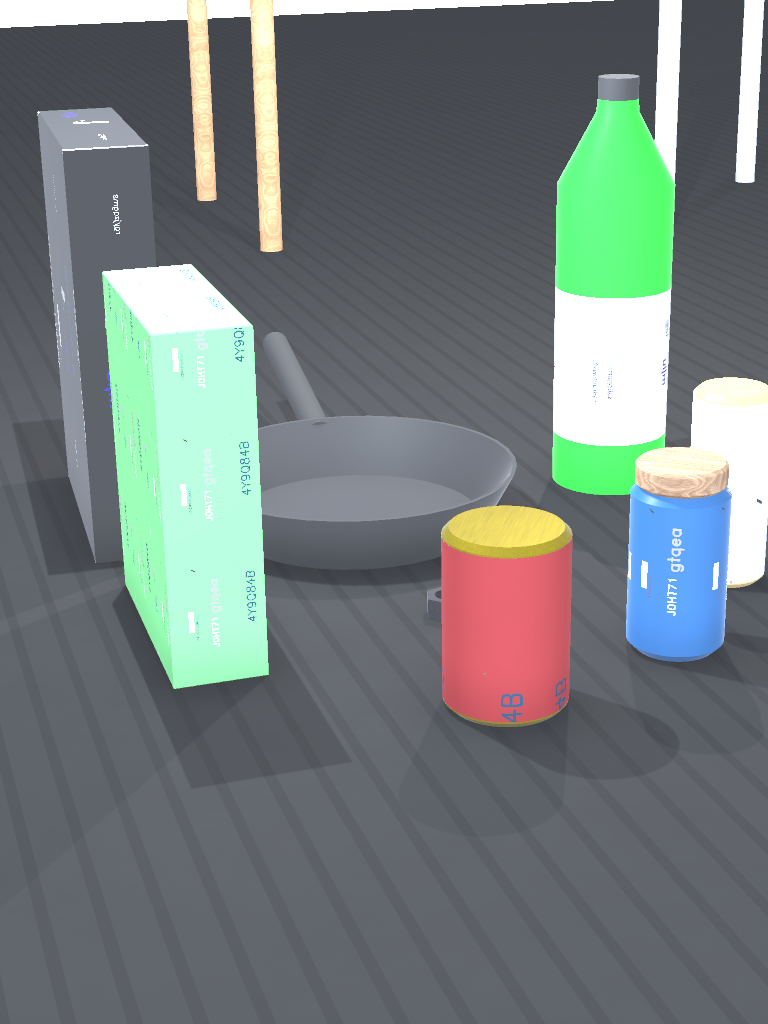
closer one (the pan at <366, 480>, the can at <745, 446>) ... can
direct distance the pan at <366, 480>–the bottle at <611, 297> (cm) ... 24
lens-to-bottle at <611, 297> distance (cm) ... 130
d(the box at <82, 248>, the can at <745, 446>) (cm) ... 46
the point at <297, 547> / the point at <492, 535> distance (cm) ... 27
nearest pick (the point at <266, 256>, the box at <82, 248>) ... box at <82, 248>
